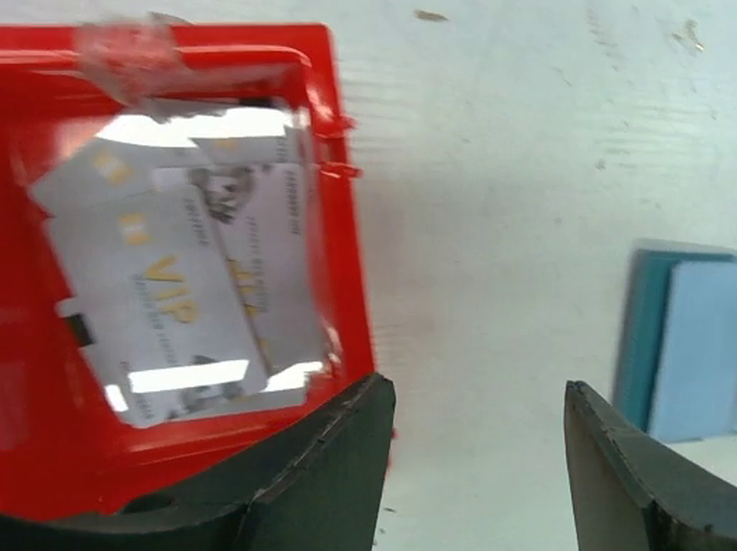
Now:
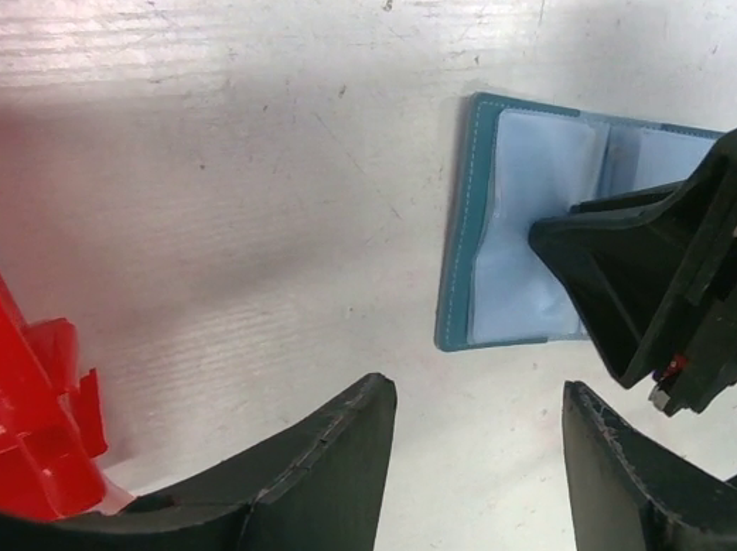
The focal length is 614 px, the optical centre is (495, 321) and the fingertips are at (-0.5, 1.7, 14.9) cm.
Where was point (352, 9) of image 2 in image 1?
[575, 166]
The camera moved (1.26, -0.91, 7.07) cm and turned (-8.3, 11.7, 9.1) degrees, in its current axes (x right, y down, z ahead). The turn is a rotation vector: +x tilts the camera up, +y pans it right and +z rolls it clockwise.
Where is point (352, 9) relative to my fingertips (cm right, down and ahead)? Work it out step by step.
In image 1: (575, 166)
Lens distortion: small
Without the rotation = (575, 166) rotated by (8.3, -11.7, -9.1) degrees = (416, 66)
Shift in x = 416 − 352 = 64 px
Pixels from centre = 416 − 495 = -79 px
Depth = (focal length × move right − pixels from centre × move ahead) ÷ shift = (614 × 1.26 − (-79) × 7.07) ÷ 64 = (773.64 − (-558.53)) ÷ 64 = 1332.17 ÷ 64 = 20.8 cm
Right of the camera = (x − centre x) × depth ÷ focal length = (352 − 495) × 20.8 ÷ 614 = -4.8 cm
Down from the camera = (y − centre y) × depth ÷ focal length = (9 − 321) × 20.8 ÷ 614 = -10.6 cm
From the fingertips = (right, down, depth) − fingertips = (-4.8, -10.6, 20.8) − (-0.5, 1.7, 14.9) = (-4.3, -12.3, 5.9) cm
Would closing now pinch that exact spot? no
